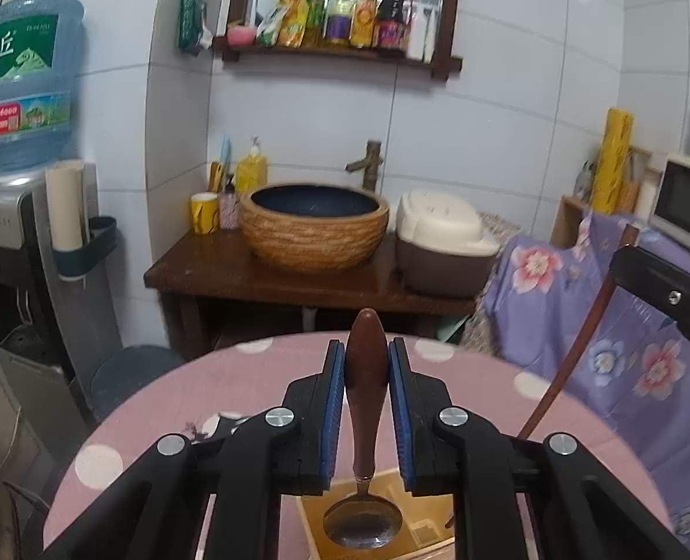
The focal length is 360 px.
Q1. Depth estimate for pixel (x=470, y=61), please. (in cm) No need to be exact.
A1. The camera is 94 centimeters from pixel (x=470, y=61).

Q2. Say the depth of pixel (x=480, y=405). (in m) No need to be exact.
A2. Looks like 0.49 meters.

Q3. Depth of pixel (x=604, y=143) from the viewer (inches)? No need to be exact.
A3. Roughly 35 inches.

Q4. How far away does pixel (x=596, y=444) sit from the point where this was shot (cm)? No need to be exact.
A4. 40 centimeters, roughly.

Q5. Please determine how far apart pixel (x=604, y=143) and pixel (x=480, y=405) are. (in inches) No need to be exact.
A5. It's about 39 inches.

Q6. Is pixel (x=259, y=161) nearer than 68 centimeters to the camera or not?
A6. Nope

